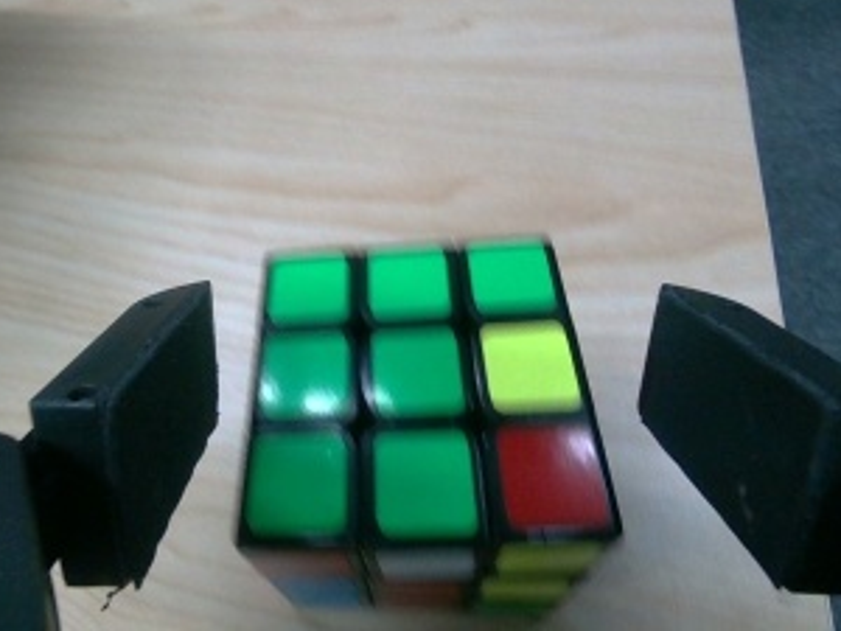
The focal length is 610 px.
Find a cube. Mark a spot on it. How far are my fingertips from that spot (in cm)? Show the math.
Where the fingertips would meet: at (417, 329), depth ≈ 11.2 cm
Cube: at (427, 408), depth ≈ 9.8 cm
Ahead = object depth - fingertip depth = 9.8 - 11.2 = -1.4 cm
Right of the fingertips ≈ 0.1 cm
Down from the fingertips ≈ 1.2 cm
Distance = √(ahead² + right² + down²) = √((-1.4)² + 0.1² + 1.2²) = 1.8 cm
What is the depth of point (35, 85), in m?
0.263
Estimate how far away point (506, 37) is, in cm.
25.2
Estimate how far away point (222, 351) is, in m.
0.174
